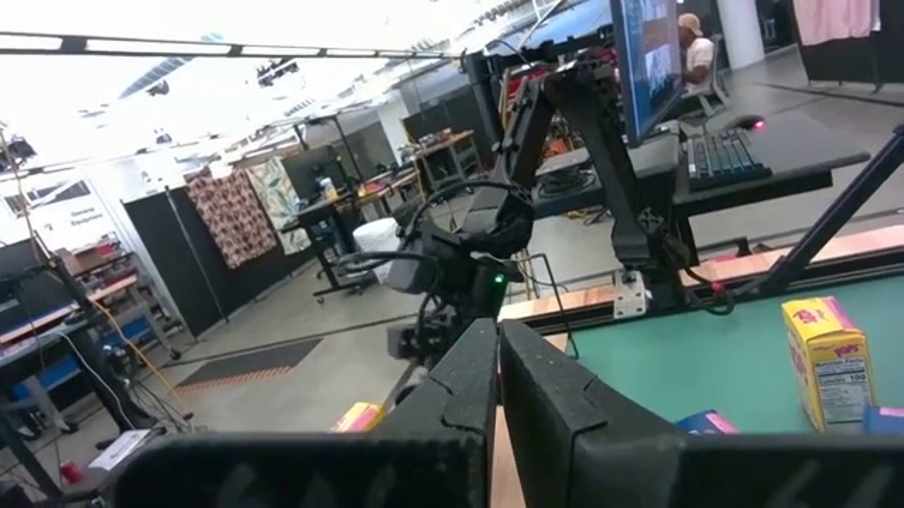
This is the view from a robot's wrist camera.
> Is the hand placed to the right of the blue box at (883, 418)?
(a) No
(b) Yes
a
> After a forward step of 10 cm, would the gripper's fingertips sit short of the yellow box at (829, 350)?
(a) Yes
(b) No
a
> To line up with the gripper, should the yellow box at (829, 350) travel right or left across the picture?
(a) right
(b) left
b
